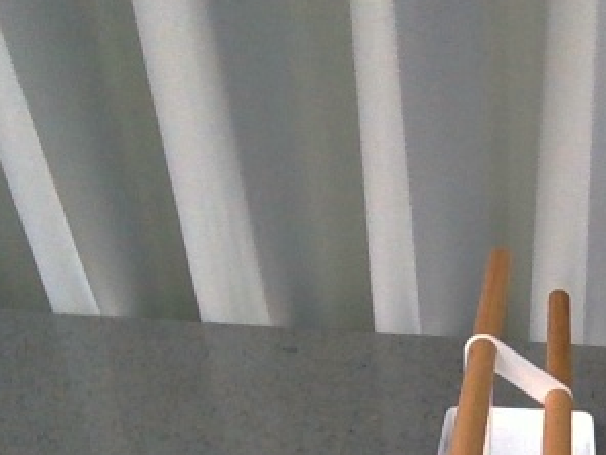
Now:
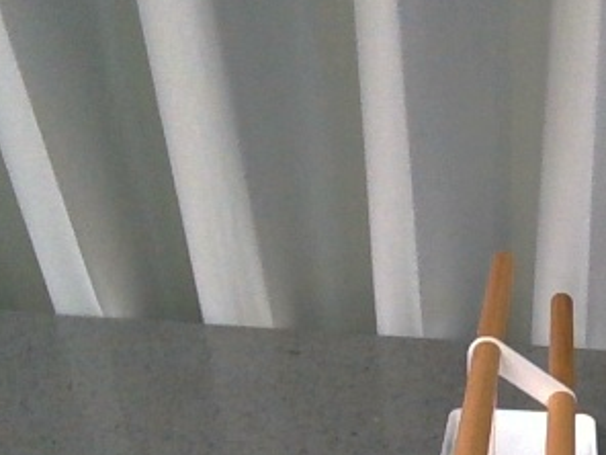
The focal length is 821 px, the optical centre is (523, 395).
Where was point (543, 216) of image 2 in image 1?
[541, 213]
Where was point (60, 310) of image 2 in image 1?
[57, 308]
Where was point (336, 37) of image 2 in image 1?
[332, 34]
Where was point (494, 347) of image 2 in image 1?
[490, 344]
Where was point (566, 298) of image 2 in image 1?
[563, 295]
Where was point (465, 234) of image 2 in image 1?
[463, 231]
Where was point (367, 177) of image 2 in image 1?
[364, 174]
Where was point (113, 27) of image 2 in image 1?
[108, 25]
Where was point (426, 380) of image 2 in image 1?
[424, 377]
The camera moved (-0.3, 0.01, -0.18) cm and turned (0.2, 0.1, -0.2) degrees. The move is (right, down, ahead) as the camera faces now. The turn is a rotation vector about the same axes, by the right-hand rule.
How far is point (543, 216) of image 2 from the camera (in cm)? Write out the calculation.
In image 1: (541, 213)
Lens distortion: small
Without the rotation = (541, 213) rotated by (-0.2, -0.1, 0.2) degrees = (540, 216)
Shift in x = 540 - 543 = -3 px, too small to triangulate
Depth ≈ 67.5 cm
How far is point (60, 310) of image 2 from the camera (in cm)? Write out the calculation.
In image 1: (57, 308)
Lens distortion: small
Without the rotation = (57, 308) rotated by (-0.2, -0.1, 0.2) degrees = (56, 309)
Shift in x = 56 - 60 = -4 px, too small to triangulate
Depth ≈ 74.3 cm
